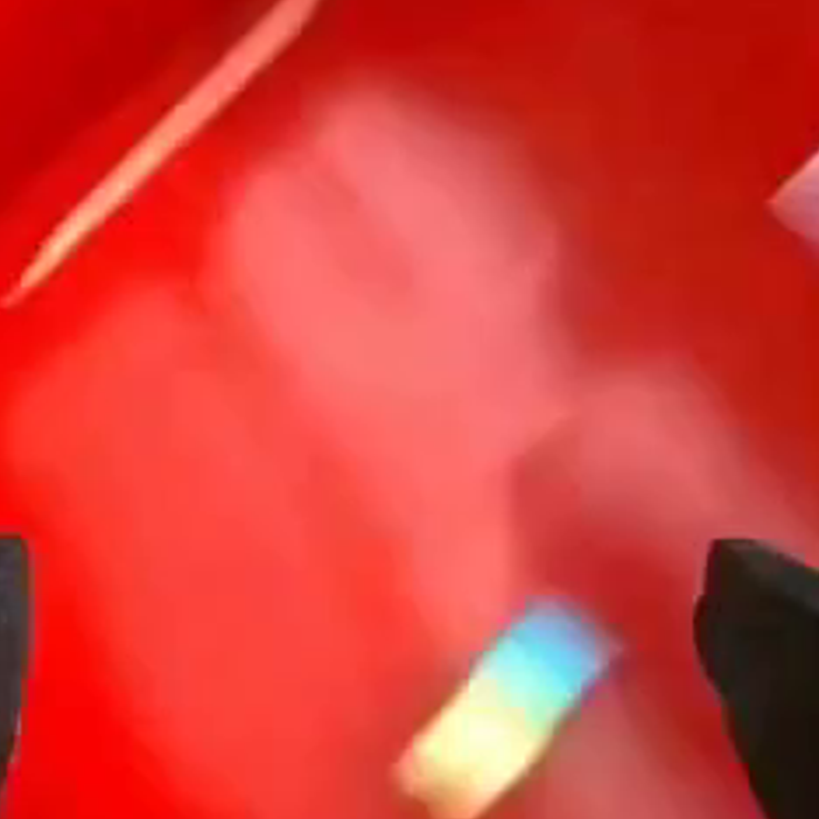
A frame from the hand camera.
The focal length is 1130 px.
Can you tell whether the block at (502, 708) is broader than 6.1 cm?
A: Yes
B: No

B

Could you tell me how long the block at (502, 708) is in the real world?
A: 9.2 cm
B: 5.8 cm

A

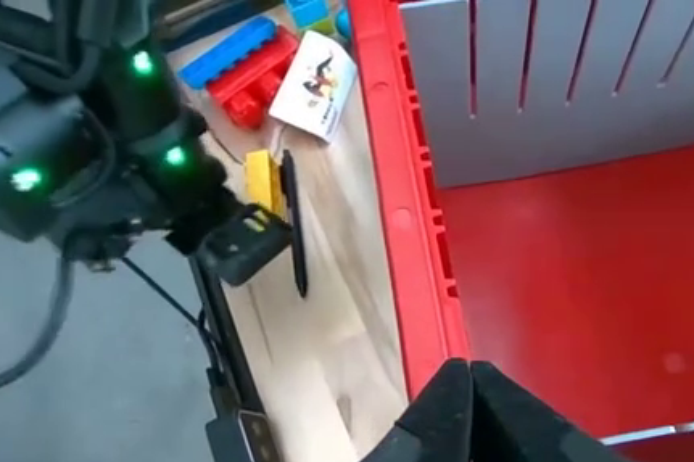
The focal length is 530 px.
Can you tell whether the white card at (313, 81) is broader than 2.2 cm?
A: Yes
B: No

A

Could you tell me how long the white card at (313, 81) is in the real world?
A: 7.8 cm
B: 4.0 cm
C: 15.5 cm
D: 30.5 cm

A

